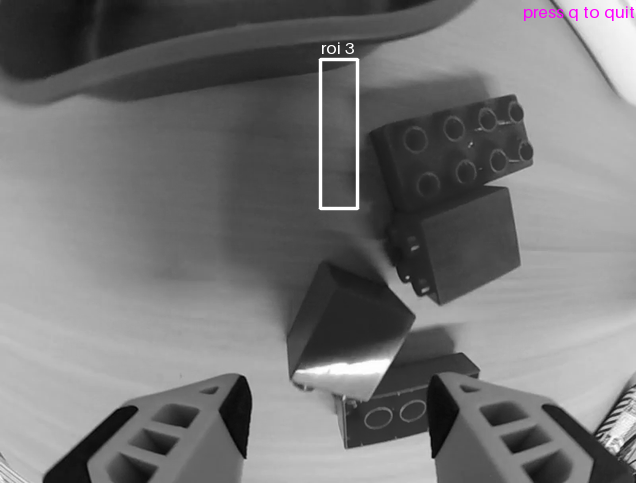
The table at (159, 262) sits 120 millimetres from the camera.
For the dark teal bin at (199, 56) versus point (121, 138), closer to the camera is the dark teal bin at (199, 56).
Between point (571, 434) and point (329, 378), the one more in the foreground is point (571, 434).
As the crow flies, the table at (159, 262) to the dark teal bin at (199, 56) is 91 millimetres.
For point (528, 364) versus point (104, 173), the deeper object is point (528, 364).
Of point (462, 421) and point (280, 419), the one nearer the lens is point (462, 421).
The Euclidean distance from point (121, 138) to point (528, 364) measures 239 millimetres.
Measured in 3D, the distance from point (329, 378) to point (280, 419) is 58 millimetres.
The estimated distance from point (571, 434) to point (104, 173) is 170 millimetres.
